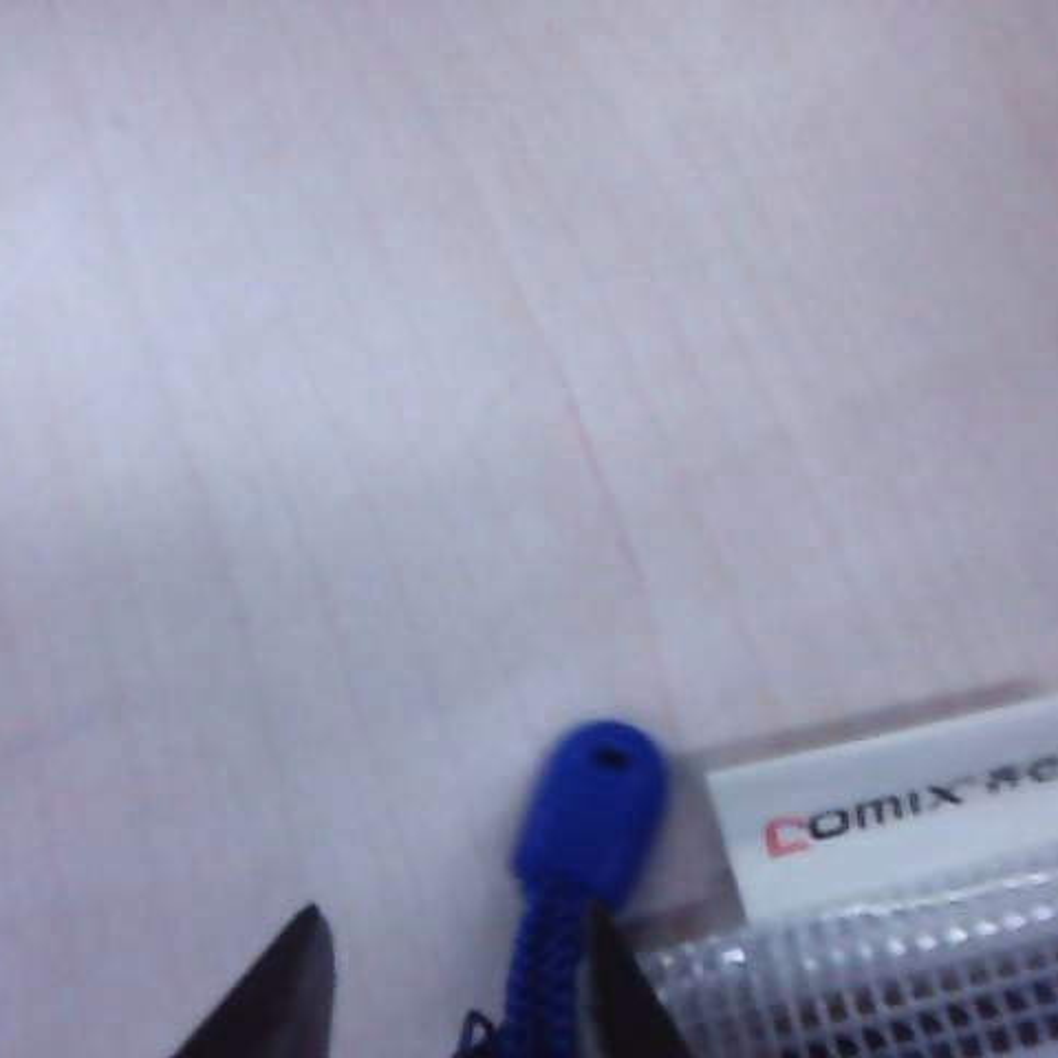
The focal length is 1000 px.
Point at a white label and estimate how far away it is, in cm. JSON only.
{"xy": [920, 805], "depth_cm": 11.4}
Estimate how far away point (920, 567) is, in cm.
12.0
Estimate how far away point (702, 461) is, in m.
0.129
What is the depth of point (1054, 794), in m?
0.111
